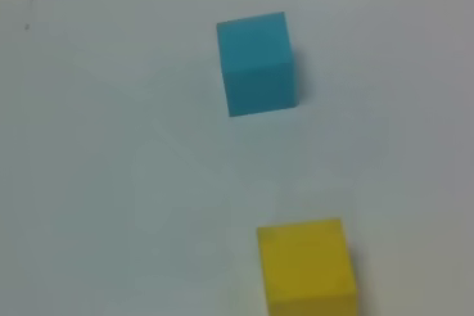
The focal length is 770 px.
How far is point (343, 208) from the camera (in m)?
0.406
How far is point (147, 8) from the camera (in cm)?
53.2
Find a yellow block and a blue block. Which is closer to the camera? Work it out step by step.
Yellow block: at (305, 256), depth ≈ 36.1 cm
Blue block: at (256, 48), depth ≈ 43.7 cm
Depths: 36.1 < 43.7
Closer: yellow block
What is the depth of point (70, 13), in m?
0.545
